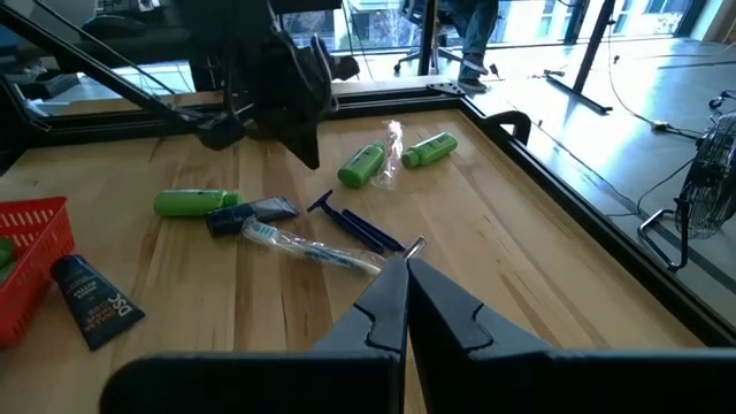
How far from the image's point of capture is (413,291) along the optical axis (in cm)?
8.7

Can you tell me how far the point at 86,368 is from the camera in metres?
0.300

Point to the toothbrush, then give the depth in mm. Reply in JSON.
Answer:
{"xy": [311, 247], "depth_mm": 408}

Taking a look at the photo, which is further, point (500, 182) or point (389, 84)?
point (389, 84)

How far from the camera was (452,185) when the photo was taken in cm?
52.1

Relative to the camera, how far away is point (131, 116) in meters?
0.631

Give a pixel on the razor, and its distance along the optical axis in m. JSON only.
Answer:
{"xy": [358, 224], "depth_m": 0.441}

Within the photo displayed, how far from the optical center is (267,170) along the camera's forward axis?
53.8cm

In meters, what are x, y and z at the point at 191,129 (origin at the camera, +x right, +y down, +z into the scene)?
(-0.308, -0.128, 0.619)

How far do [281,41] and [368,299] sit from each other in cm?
31.1

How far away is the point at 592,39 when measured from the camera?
9.427 feet

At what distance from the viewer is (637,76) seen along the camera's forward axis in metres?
3.511

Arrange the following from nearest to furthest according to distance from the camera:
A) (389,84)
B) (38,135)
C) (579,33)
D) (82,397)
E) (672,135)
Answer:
(82,397) → (38,135) → (389,84) → (672,135) → (579,33)

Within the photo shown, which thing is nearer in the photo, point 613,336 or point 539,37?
point 613,336

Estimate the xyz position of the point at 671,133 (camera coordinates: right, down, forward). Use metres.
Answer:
(2.074, -0.506, 2.583)

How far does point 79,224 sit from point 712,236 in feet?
7.568

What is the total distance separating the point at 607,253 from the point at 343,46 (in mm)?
3562

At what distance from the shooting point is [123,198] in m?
0.477

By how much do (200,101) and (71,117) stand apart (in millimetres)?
205
